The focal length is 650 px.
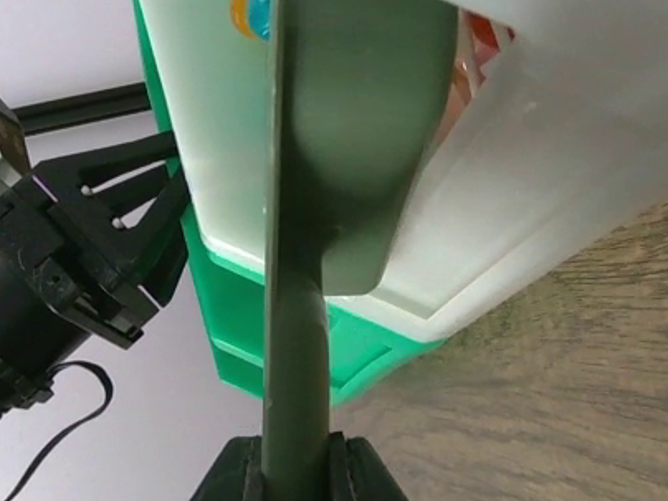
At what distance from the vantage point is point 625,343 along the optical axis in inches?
5.77

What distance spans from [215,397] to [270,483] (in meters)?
0.725

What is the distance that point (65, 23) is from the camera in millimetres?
618

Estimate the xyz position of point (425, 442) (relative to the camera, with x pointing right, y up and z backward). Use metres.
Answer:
(0.042, -0.088, -0.301)

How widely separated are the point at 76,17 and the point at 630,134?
64.3cm

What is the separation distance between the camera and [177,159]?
11.91 inches

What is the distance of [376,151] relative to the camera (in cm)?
9.1

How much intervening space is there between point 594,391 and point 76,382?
69.4 centimetres

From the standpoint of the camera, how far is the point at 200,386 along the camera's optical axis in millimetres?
772

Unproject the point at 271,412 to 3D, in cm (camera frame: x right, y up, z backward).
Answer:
(-0.8, -2.1, -8.3)

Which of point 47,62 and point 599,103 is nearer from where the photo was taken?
point 599,103

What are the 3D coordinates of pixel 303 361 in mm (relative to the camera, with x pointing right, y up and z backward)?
(-4, -15, -87)

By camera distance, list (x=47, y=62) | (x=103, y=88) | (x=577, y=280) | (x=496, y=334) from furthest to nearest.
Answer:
(x=103, y=88) → (x=47, y=62) → (x=496, y=334) → (x=577, y=280)

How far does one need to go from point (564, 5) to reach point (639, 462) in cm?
12.4

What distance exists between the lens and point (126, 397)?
75.2 centimetres

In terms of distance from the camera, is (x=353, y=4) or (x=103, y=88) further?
(x=103, y=88)

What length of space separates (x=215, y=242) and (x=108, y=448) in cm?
65.2

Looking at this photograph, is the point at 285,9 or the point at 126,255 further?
the point at 126,255

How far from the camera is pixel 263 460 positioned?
79 millimetres

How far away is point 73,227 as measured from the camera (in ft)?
0.858

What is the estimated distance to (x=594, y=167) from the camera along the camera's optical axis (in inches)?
3.36

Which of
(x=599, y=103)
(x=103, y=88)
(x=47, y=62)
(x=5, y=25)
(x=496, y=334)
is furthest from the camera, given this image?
(x=103, y=88)
